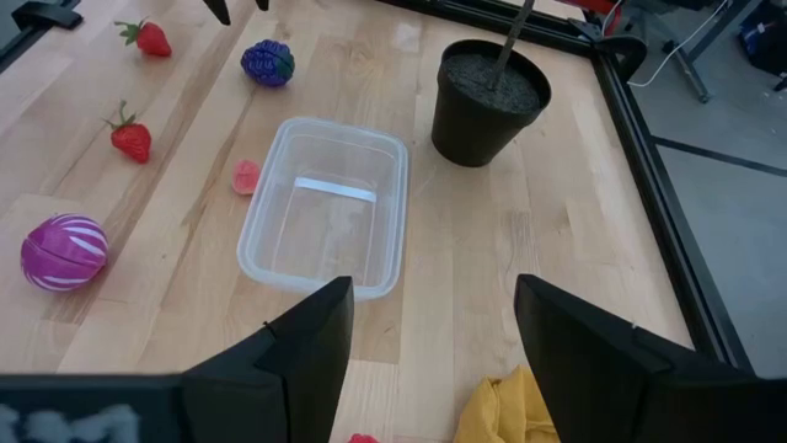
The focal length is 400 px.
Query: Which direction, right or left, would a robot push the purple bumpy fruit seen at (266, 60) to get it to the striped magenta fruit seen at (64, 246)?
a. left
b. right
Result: a
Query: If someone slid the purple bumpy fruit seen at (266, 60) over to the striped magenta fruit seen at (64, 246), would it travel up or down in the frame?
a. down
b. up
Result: a
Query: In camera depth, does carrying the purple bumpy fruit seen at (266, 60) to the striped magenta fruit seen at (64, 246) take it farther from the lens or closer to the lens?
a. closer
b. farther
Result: a
